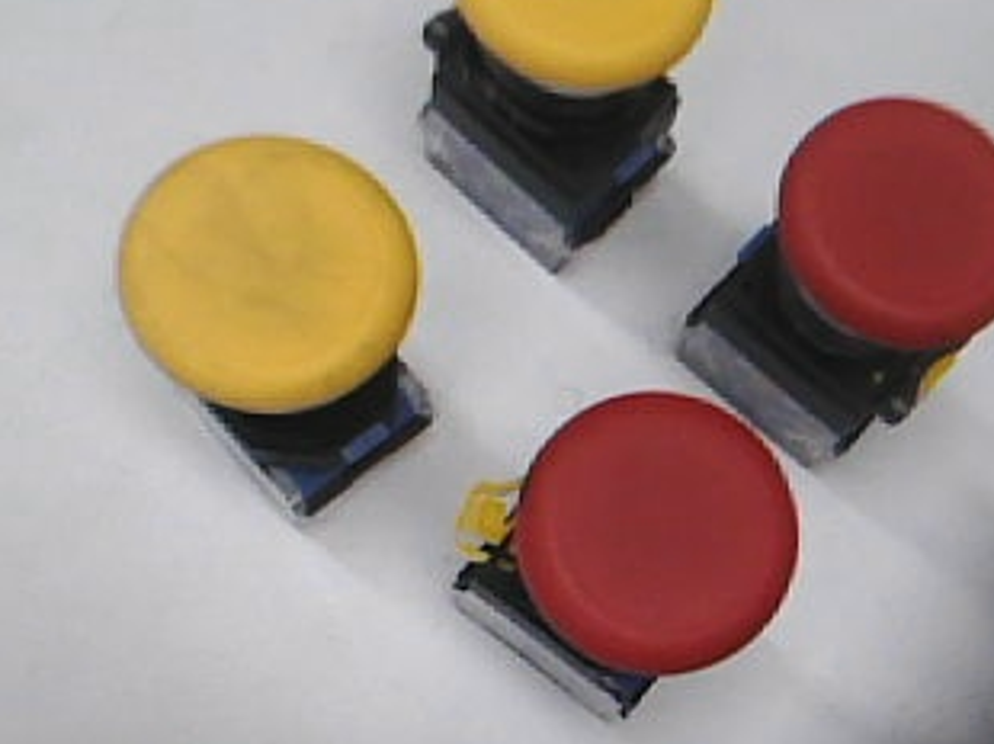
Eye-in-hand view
A gripper closing on the yellow button at pixel (x=267, y=248) needs an opening of about 38 mm.
Measured from the camera, the yellow button at pixel (x=267, y=248) is 207 mm away.
